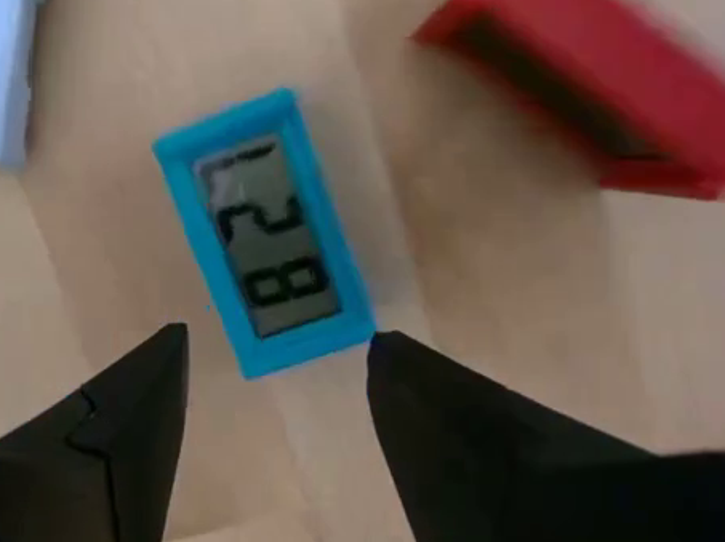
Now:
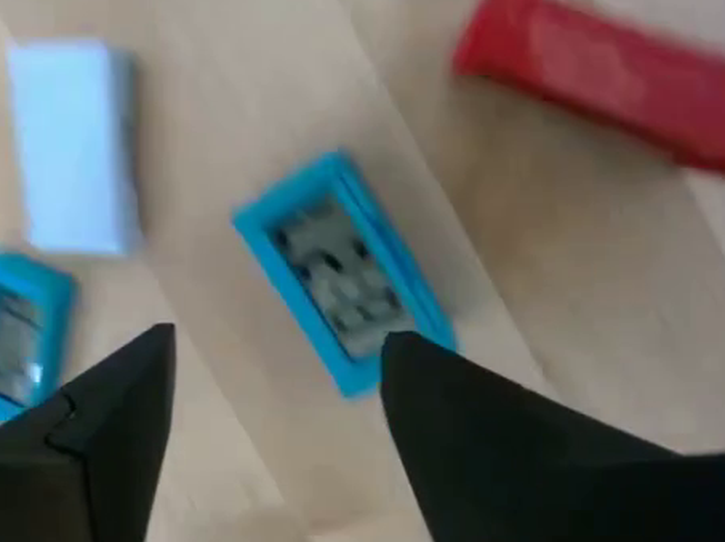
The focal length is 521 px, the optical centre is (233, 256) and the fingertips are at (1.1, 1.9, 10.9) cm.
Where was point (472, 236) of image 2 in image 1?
[405, 218]
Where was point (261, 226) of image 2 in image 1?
[186, 158]
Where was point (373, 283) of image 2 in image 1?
[301, 249]
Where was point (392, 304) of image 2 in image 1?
[318, 277]
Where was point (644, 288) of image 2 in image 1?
[554, 302]
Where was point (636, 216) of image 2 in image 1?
[564, 230]
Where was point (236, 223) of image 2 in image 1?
[156, 148]
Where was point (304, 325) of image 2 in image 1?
[214, 287]
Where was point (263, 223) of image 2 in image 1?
[188, 154]
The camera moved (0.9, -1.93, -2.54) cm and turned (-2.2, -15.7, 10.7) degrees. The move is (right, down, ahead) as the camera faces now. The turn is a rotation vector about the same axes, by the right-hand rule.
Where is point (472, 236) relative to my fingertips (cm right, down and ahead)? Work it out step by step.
Match in image 1: (405, 218)
Lens distortion: small
With the camera's turn undone = (405, 218) rotated by (2.2, 15.7, -10.7) degrees = (570, 140)
Parallax in x = 570 - 472 = 98 px
Pixels from centre = 570 - 233 = 337 px
Depth = (focal length * move right - pixels from centre * move ahead) / parallax = (521 * 0.9 - 337 * (-2.54)) / 98 = (468.9 - (-855.98)) / 98 = 1324.88 / 98 = 13.5 cm
Right of the camera = (x - centre x) * depth / focal length = (472 - 233) * 13.5 / 521 = 6.2 cm
Down from the camera = (y - centre y) * depth / focal length = (236 - 256) * 13.5 / 521 = -0.5 cm
Offset = (right, down, depth) - fingertips = (6.2, -0.5, 13.5) - (1.1, 1.9, 10.9) = (5.1, -2.4, 2.6) cm
Between the fingers? no
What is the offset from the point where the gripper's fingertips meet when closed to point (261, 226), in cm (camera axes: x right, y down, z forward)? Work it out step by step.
Match in image 1: (186, 158)
Lens distortion: small
With the camera's turn undone = (186, 158) rotated by (2.2, 15.7, -10.7) degrees = (310, 133)
Parallax in y = 133 - 226 = -93 px
Pixels from centre = 133 - 256 = -123 px
Depth = (focal length * move down - pixels from centre * move ahead) / parallax = (521 * (-1.93) - (-123) * (-2.54)) / (-93) = (-1005.53 - 312.42) / (-93) = -1317.95 / (-93) = 14.2 cm
Right of the camera = (x - centre x) * depth / focal length = (261 - 233) * 14.2 / 521 = 0.8 cm
Down from the camera = (y - centre y) * depth / focal length = (226 - 256) * 14.2 / 521 = -0.8 cm
Offset = (right, down, depth) - fingertips = (0.8, -0.8, 14.2) - (1.1, 1.9, 10.9) = (-0.3, -2.7, 3.3) cm
Between the fingers? no
